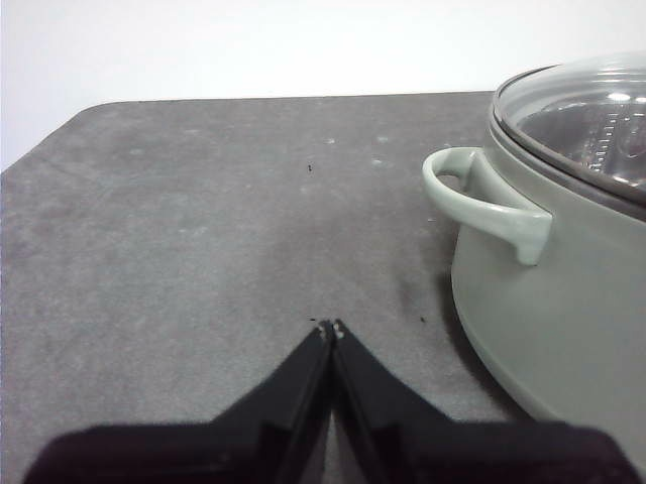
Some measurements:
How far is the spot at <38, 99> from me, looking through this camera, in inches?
28.9 in

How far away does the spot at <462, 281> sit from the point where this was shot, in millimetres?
264 mm

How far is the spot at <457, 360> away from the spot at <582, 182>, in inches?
5.8 in

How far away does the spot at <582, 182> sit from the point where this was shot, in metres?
0.168 m

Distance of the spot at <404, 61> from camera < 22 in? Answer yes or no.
no

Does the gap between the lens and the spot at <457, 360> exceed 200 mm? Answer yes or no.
yes

